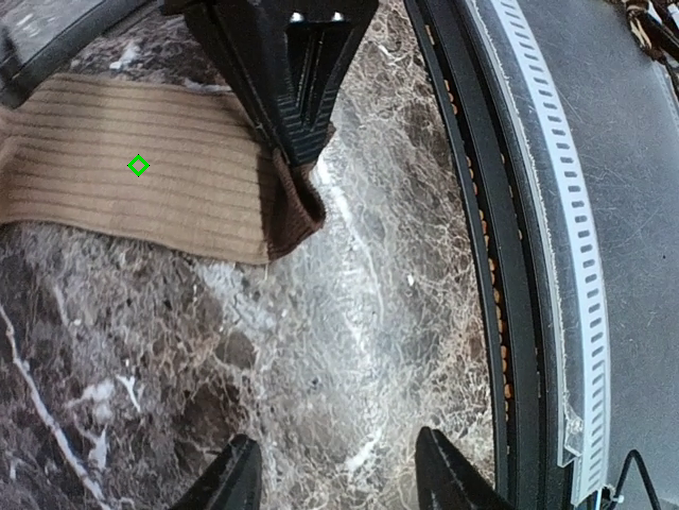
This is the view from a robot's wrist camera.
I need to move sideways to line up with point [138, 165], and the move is 8.8 cm to the left.
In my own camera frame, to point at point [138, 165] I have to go up.
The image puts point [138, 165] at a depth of 14.3 cm.
